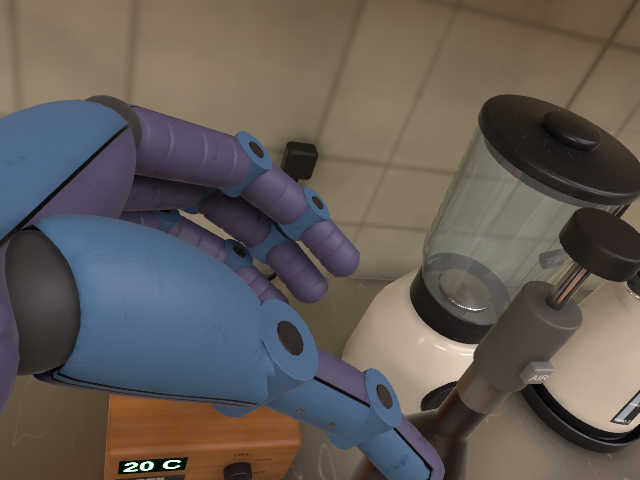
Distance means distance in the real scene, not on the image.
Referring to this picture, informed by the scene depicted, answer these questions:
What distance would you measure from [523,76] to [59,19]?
0.483 metres

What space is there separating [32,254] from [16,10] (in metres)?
0.496

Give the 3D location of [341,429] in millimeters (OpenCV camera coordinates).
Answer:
(5, 48, 141)

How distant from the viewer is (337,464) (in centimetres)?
59.3

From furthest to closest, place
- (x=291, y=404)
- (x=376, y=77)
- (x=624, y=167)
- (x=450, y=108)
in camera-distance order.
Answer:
(x=450, y=108) > (x=376, y=77) > (x=624, y=167) > (x=291, y=404)

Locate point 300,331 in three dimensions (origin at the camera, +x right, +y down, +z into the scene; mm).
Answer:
(-5, 21, 130)

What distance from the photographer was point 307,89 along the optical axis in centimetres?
58.8

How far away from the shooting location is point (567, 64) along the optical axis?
2.075 ft

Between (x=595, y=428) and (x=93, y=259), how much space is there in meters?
0.753

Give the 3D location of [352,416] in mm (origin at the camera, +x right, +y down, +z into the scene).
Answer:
(8, 44, 139)

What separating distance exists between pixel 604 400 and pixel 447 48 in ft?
1.492

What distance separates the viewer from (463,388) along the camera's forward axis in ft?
1.158

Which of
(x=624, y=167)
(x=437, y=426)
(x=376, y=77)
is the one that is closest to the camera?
(x=437, y=426)

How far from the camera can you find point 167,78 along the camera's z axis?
0.548 metres

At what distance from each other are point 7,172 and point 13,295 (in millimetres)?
22

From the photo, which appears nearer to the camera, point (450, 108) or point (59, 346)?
point (59, 346)

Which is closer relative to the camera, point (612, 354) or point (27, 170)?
point (27, 170)

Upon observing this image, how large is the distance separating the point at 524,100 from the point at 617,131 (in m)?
0.294

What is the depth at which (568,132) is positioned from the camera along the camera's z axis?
0.443m

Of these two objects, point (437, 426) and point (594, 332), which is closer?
point (437, 426)

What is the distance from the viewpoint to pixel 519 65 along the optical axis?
2.035ft

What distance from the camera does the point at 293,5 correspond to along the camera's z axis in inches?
20.61

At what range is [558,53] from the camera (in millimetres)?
620
